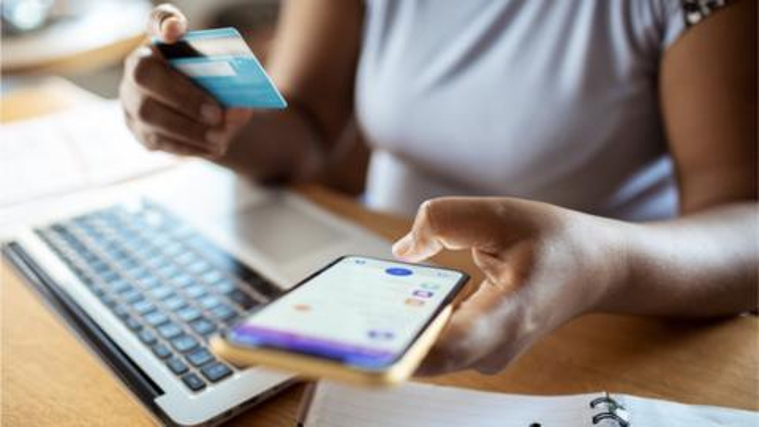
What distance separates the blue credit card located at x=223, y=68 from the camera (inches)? 27.2 inches
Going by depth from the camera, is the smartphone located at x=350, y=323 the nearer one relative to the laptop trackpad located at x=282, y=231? yes
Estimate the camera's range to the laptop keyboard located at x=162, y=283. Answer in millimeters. 721 millimeters
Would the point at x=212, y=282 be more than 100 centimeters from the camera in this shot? no
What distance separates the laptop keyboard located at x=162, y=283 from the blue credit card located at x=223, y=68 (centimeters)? 13.7 centimeters
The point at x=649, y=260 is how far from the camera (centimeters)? 65.7 centimeters
